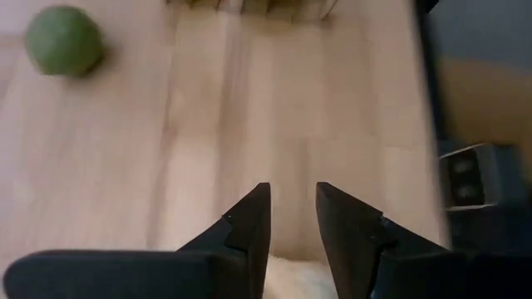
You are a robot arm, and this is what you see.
Q: Along the line the hand is pointing, how far ahead of the fingertips does the green lime-looking fruit near (63,36) lie?
A: Still 13.5 centimetres.
Q: left or right to line up w/ the green lime-looking fruit near (63,36)?
A: Left for the green lime-looking fruit near (63,36).
